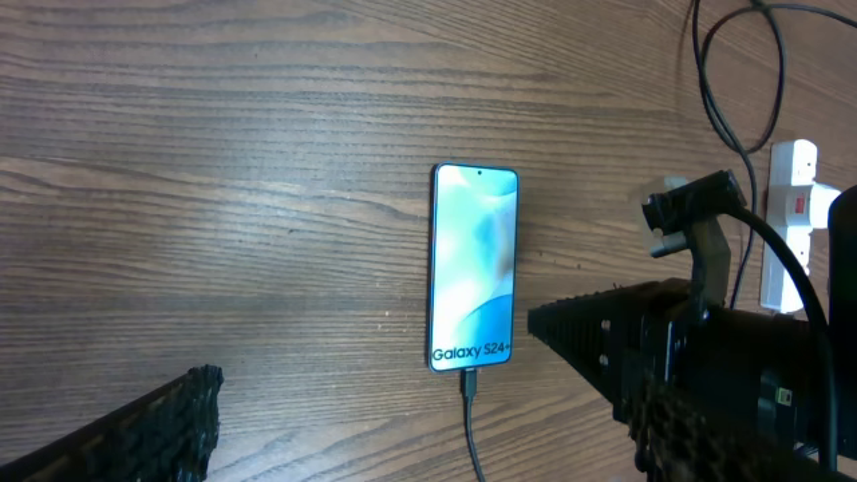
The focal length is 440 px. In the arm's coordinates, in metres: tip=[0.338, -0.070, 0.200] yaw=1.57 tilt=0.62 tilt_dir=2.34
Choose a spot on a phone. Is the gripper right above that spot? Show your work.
Phone: at (474, 192)
Going straight down, the gripper lands at: (281, 281)
Gap right in the picture ≈ 0.142 m
Gap up in the picture ≈ 0.063 m
Picture right, in the arm's axes = (cos(yaw), sin(yaw)) = (cos(1.57), sin(1.57)) = (0.001, 1.000)
Picture up, in the arm's axes = (-sin(yaw), cos(yaw)) = (-1.000, 0.001)
Move = gap right × picture right + gap up × picture up = 0.142 × (0.001, 1.000) + 0.063 × (-1.000, 0.001) = (-0.063, 0.142) m
Goal = tip + move = (0.338, -0.070) + (-0.063, 0.142) = (0.275, 0.072) m
Distance to move = √((-0.063)² + 0.142²) = 0.155 m
Lined up (within 0.02 m)? 0.155 ≥ 0.02, so no
